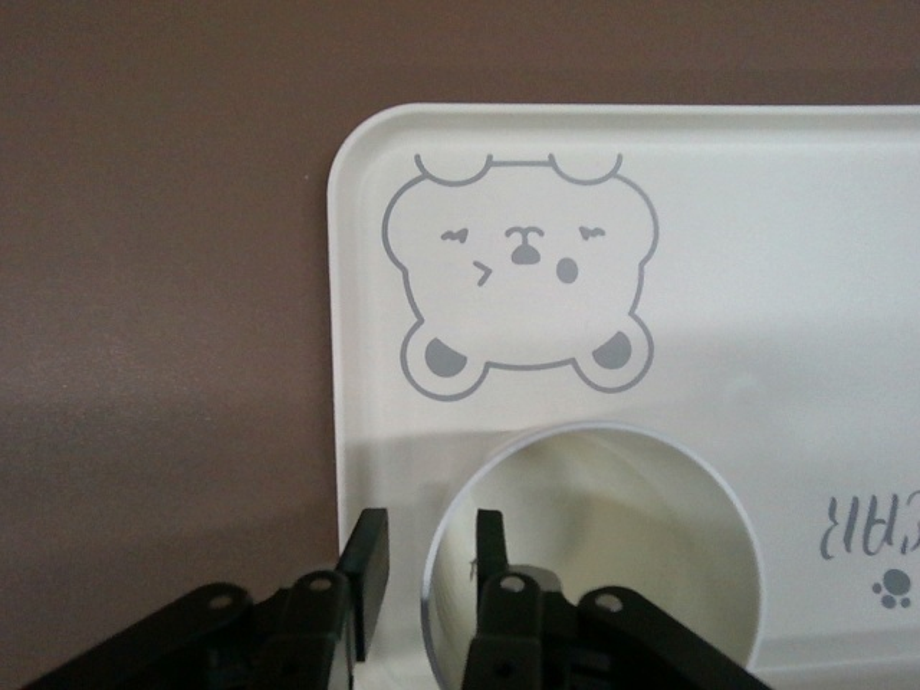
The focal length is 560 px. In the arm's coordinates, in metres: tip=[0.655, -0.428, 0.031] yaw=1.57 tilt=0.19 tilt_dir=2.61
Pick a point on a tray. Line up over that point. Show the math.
Tray: at (713, 288)
Going straight down, the gripper lands at: (429, 562)
Offset right in the picture ≈ 0.111 m
Offset up in the picture ≈ 0.088 m
Picture right, in the arm's axes = (cos(yaw), sin(yaw)) = (cos(1.57), sin(1.57)) = (0.001, 1.000)
Picture up, in the arm's axes = (-sin(yaw), cos(yaw)) = (-1.000, 0.001)
Move = offset right · picture right + offset up · picture up = 0.111 · (0.001, 1.000) + 0.088 · (-1.000, 0.001) = (-0.088, 0.111) m
Goal = tip + move = (0.655, -0.428) + (-0.088, 0.111) = (0.567, -0.317) m
Distance to move = √((-0.088)² + 0.111²) = 0.142 m
Lined up before moving (within 0.02 m)? 0.142 ≥ 0.02, so no
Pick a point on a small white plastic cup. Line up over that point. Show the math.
Small white plastic cup: at (605, 502)
Going straight down, the gripper lands at: (429, 562)
Offset right in the picture ≈ 0.062 m
Offset up in the picture ≈ 0.011 m
Picture right, in the arm's axes = (cos(yaw), sin(yaw)) = (cos(1.57), sin(1.57)) = (0.001, 1.000)
Picture up, in the arm's axes = (-sin(yaw), cos(yaw)) = (-1.000, 0.001)
Move = offset right · picture right + offset up · picture up = 0.062 · (0.001, 1.000) + 0.011 · (-1.000, 0.001) = (-0.011, 0.062) m
Goal = tip + move = (0.655, -0.428) + (-0.011, 0.062) = (0.644, -0.366) m
Distance to move = √((-0.011)² + 0.062²) = 0.063 m
Lined up before moving (within 0.02 m)? 0.063 ≥ 0.02, so no
